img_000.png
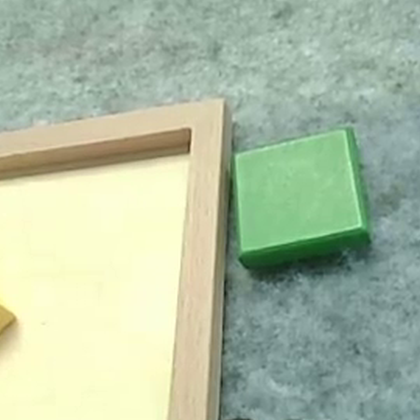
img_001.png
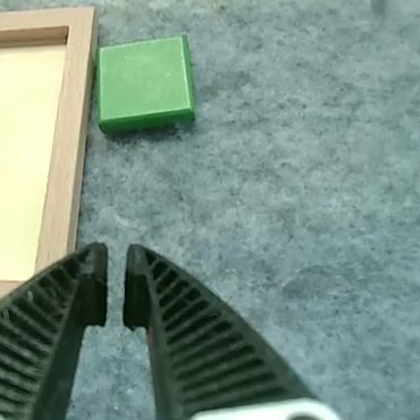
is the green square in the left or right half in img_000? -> Right
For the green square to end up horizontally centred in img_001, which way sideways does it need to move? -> Right
